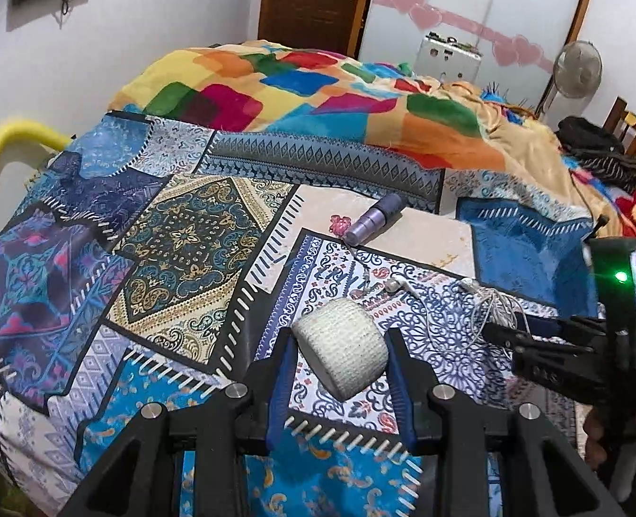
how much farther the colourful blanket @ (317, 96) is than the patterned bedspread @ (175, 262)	0.250 m
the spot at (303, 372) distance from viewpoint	0.203 m
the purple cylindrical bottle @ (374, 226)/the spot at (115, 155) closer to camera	the purple cylindrical bottle @ (374, 226)
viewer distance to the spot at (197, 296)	0.237 m
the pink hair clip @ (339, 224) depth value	0.300 m
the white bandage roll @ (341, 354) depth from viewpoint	0.092 m
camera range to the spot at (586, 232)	0.303 m
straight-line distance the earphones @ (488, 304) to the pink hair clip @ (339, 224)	0.176 m
